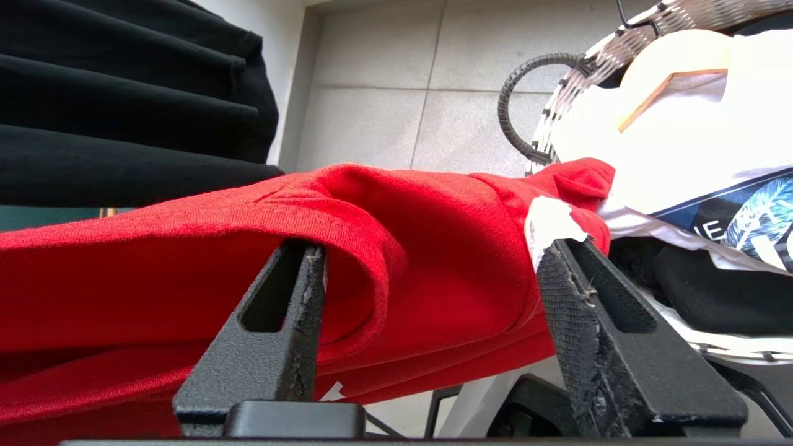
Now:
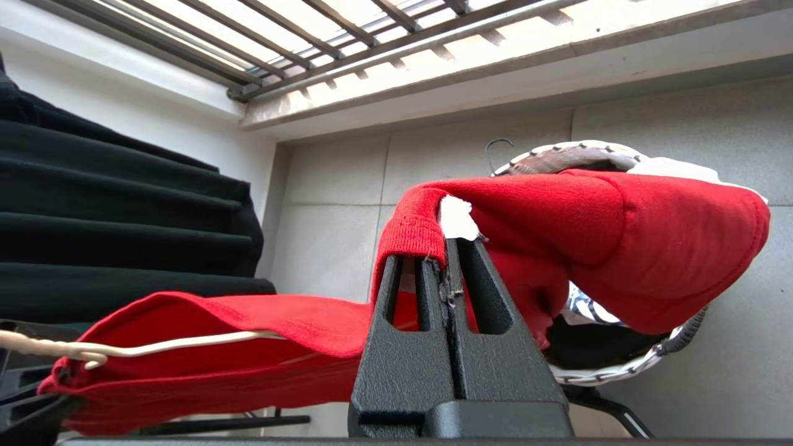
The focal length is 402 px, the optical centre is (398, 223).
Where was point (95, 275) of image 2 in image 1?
[26, 140]
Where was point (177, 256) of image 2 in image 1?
[154, 124]
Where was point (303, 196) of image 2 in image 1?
[336, 77]
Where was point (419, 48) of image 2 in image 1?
out of view
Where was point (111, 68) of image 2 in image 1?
out of view
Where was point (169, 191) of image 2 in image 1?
[141, 31]
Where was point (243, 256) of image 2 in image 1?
[247, 134]
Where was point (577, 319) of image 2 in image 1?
[741, 262]
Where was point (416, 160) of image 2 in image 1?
[479, 31]
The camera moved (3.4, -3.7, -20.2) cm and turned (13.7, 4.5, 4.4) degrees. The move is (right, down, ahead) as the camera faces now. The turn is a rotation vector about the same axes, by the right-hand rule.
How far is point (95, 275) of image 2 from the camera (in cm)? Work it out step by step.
Match in image 1: (26, 140)
Lens distortion: small
Corrected for the turn = (26, 140) rotated by (-13.7, -4.5, -4.4) degrees = (-34, 266)
Parallax in x = -34 - 95 = -129 px
Pixels from centre = -34 - 398 = -432 px
Depth = (focal length * move right - pixels from centre * move ahead) / parallax = (402 * 3.4 - (-432) * (-20.2)) / (-129) = (1366.8 - 8726.4) / (-129) = -7359.6 / (-129) = 57.1 cm
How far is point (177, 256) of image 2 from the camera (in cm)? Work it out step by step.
Match in image 1: (154, 124)
Lens distortion: small
Corrected for the turn = (154, 124) rotated by (-13.7, -4.5, -4.4) degrees = (112, 240)
Parallax in x = 112 - 177 = -65 px
Pixels from centre = 112 - 398 = -286 px
Depth = (focal length * move right - pixels from centre * move ahead) / parallax = (402 * 3.4 - (-286) * (-20.2)) / (-65) = (1366.8 - 5777.2) / (-65) = -4410.4 / (-65) = 67.9 cm
